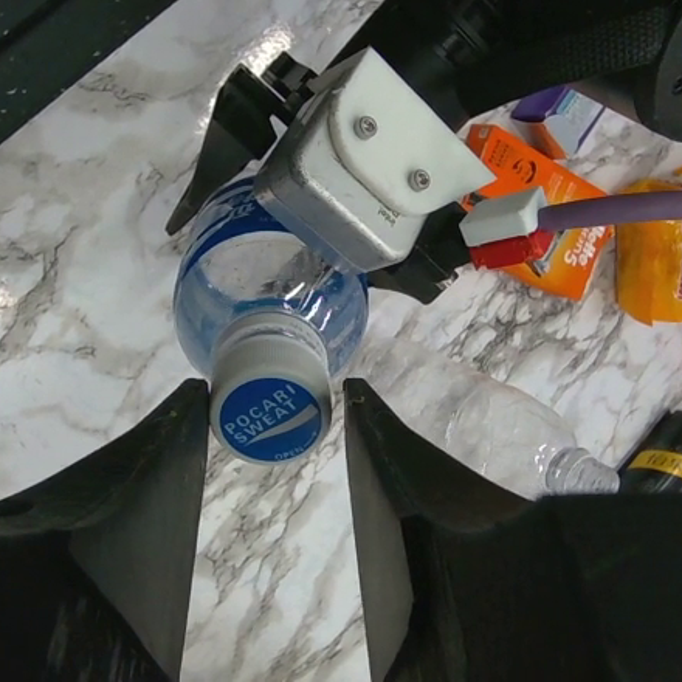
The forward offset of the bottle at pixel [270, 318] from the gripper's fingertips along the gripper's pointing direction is 0.019 m.
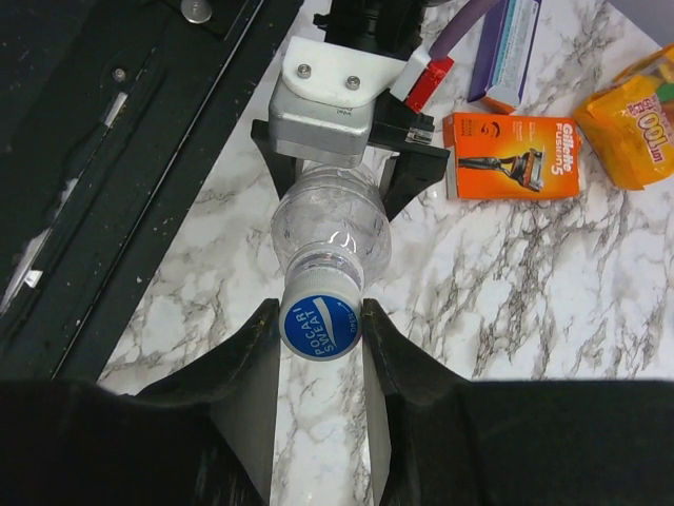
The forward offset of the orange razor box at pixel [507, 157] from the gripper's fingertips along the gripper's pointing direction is 0.324 m.
